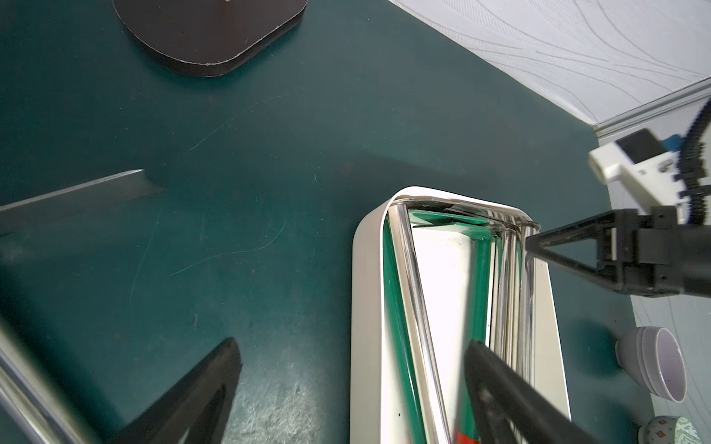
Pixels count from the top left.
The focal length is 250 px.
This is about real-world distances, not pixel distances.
- Distance between the spot at pixel (x=515, y=337) and the spot at pixel (x=266, y=185) please
- 32.6 cm.
- What's the depth to the spot at pixel (x=515, y=337)?
- 29.0 cm.
- How far off is the spot at pixel (x=397, y=265) from the spot at pixel (x=223, y=318)?
- 16.9 cm.
- Say how far the spot at pixel (x=431, y=356) is from the spot at pixel (x=95, y=51).
- 40.0 cm.
- Guess how far the spot at pixel (x=397, y=265) is from the lens.
- 25.4 cm.
- The spot at pixel (x=347, y=140): more than 50 cm from the lens or not?
- No.
- Could you estimate how far the spot at pixel (x=431, y=356) is from the camera?
- 23.7 cm.
